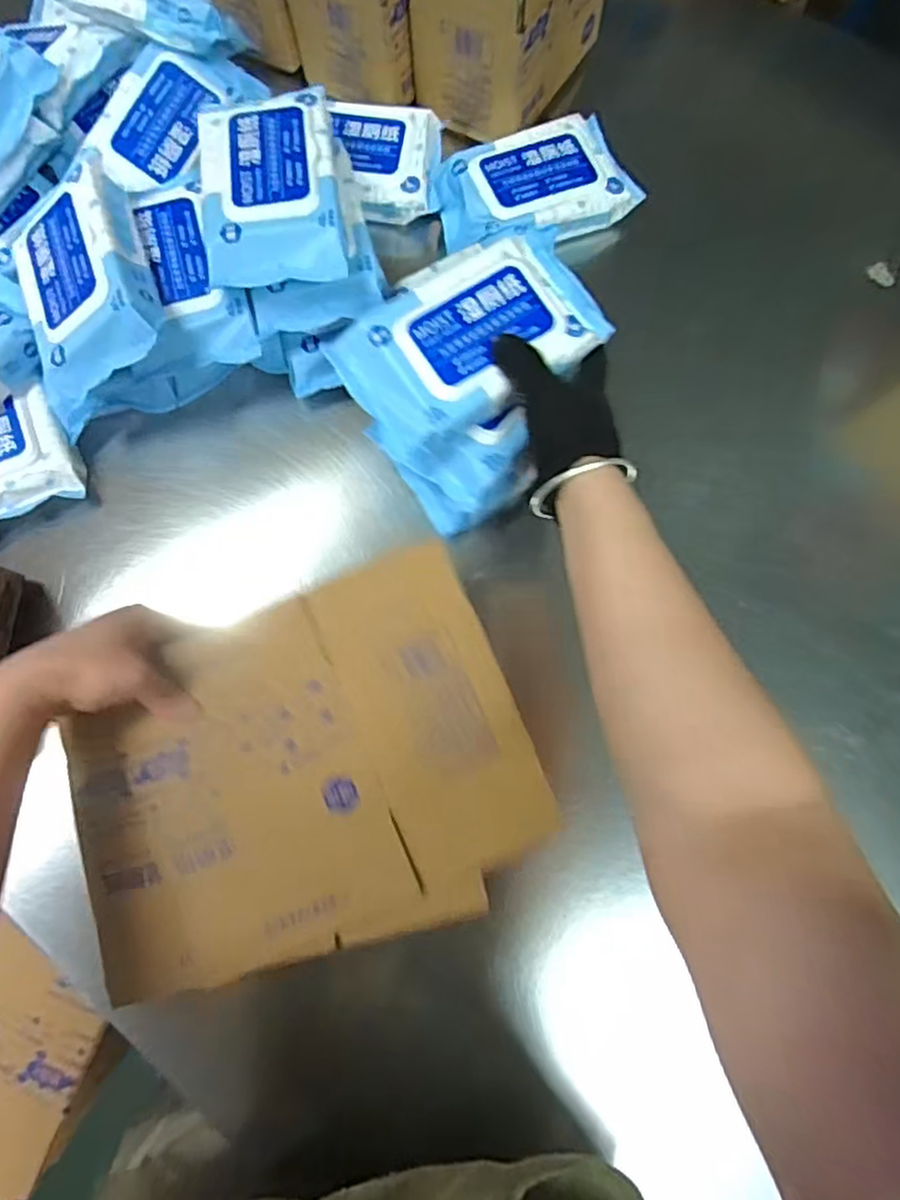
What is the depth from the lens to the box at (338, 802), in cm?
42.8
